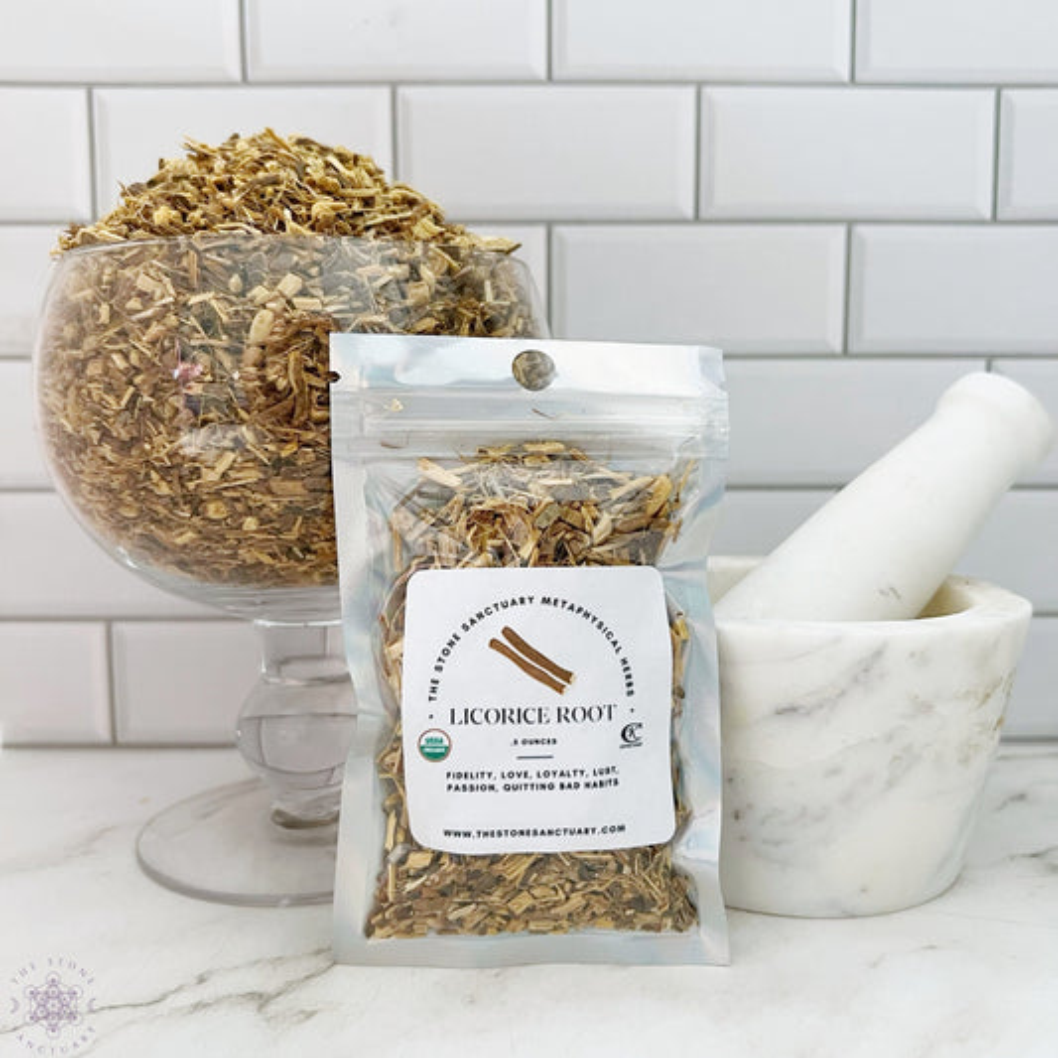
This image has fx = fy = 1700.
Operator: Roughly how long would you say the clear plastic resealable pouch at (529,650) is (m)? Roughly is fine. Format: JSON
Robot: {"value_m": 0.16}
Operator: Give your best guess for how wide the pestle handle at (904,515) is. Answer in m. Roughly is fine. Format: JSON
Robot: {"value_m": 0.04}
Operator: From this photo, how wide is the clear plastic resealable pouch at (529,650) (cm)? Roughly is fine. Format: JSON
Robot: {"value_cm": 9}
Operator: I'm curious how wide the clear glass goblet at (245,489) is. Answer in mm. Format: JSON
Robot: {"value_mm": 135}
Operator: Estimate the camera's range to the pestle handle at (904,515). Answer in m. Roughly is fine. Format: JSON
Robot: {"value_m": 0.49}
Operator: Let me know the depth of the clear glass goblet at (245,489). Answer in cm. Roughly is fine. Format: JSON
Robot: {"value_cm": 45}
